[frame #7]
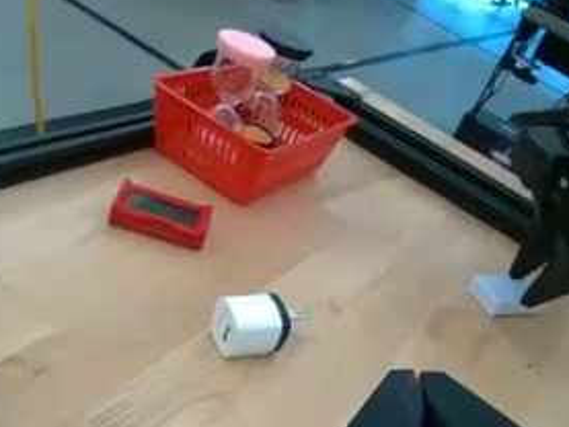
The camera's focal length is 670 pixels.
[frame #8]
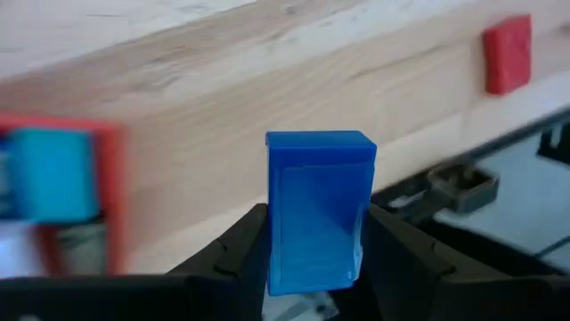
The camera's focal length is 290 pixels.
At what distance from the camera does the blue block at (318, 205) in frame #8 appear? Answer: About 9.4 cm from the camera.
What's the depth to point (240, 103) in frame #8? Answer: It's 20.6 cm away.
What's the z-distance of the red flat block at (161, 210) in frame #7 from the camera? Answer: 44.9 cm.
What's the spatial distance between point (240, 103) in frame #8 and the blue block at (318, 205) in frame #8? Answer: I get 13.3 cm.
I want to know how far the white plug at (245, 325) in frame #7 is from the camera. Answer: Estimated at 35.8 cm.
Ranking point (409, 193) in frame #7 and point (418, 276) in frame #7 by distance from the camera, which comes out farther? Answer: Point (409, 193) in frame #7 is more distant.
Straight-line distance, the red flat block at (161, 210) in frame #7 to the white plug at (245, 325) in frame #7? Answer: 12.5 cm
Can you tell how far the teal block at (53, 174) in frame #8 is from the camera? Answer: Its depth is about 16.7 cm.
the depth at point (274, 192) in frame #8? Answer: Roughly 9.1 cm.
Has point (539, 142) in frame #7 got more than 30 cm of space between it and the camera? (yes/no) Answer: Yes.
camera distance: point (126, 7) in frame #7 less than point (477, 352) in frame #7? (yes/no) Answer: No.
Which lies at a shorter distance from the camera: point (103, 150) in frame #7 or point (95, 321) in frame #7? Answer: Point (95, 321) in frame #7 is closer.
